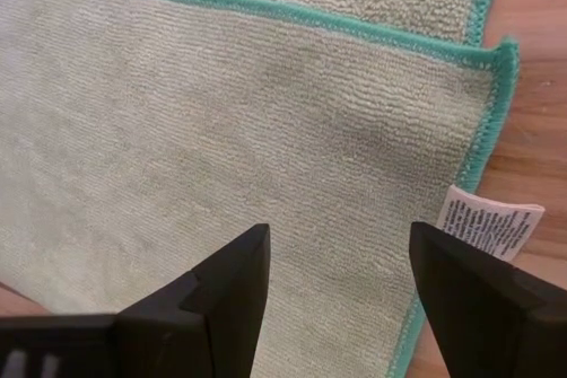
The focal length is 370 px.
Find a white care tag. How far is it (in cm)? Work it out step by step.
Pixel: (493, 226)
Opposite edges: (444, 204), (528, 235)
Apparent span = √((528 − 444)² + (235 − 204)²) = 90 px
True span ≈ 2.9 cm
Distance = focal length × true span ÷ apparent span = 370 × 2.9 ÷ 90 = 11.9 cm
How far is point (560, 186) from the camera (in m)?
0.115
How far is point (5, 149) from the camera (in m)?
0.240
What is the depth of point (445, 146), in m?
0.128
